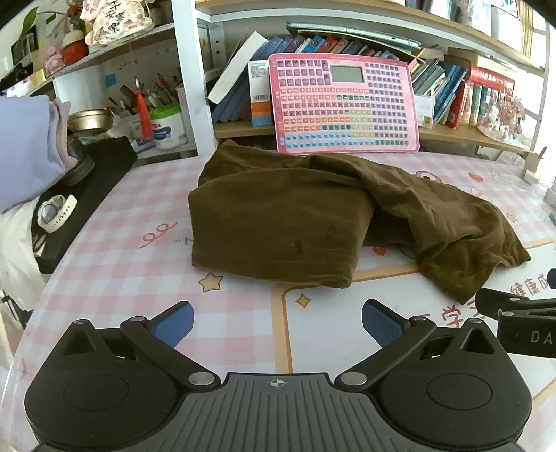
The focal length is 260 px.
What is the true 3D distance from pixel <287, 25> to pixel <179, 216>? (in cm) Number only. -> 42.8
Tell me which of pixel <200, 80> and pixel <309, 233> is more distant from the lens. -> pixel <200, 80>
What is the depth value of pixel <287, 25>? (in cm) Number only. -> 38.8
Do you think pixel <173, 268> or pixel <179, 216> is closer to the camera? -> pixel <173, 268>
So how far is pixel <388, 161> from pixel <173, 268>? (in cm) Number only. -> 42.1
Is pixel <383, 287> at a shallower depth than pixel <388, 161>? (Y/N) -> Y
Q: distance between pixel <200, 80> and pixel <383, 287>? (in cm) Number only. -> 46.1
